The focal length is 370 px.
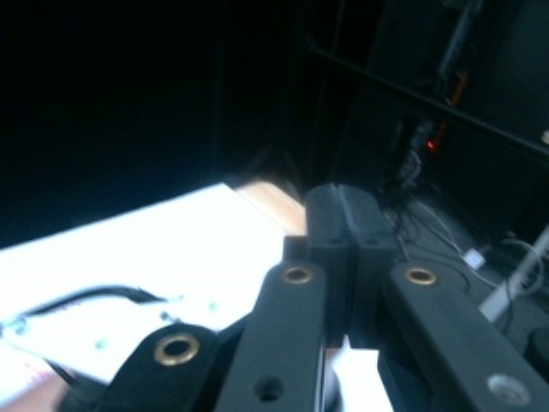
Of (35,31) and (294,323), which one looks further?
(35,31)

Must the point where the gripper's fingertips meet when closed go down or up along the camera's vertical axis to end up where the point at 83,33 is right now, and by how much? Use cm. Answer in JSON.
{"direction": "up", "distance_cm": 40.6}

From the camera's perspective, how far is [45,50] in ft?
2.850

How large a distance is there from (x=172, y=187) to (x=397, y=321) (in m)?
1.309

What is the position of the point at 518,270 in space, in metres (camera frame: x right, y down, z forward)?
(1.032, 0.272, 1.482)

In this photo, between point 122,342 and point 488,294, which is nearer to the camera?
point 122,342

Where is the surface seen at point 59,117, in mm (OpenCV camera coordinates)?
(-526, -217, 961)

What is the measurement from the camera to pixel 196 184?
138.4cm

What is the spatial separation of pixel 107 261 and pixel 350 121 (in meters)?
1.187

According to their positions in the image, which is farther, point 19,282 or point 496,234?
point 496,234

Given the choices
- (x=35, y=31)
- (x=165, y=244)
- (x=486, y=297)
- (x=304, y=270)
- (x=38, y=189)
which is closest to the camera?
(x=304, y=270)

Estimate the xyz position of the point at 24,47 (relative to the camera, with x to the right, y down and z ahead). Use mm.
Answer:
(-530, -339, 841)

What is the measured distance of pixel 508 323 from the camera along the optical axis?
141.5 centimetres

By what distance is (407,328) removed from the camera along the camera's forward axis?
0.202ft

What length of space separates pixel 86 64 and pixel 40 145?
0.750 feet

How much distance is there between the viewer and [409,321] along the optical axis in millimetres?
61

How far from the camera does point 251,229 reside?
0.561m

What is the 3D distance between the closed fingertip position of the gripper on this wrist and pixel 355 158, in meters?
1.512

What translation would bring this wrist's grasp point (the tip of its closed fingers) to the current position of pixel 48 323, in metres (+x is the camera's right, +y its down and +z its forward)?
(-0.109, 0.041, 0.047)

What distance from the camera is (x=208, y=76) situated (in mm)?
1183

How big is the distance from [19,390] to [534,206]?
5.615 ft

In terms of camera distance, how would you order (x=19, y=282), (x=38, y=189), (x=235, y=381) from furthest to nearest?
1. (x=38, y=189)
2. (x=19, y=282)
3. (x=235, y=381)

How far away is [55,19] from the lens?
85.1cm

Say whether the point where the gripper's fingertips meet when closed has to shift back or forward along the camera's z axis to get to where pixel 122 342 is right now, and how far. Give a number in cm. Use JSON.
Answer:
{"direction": "forward", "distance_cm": 5.2}

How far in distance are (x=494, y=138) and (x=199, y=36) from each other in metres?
0.865

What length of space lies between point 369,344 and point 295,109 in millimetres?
1387

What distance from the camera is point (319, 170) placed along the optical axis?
5.172 ft
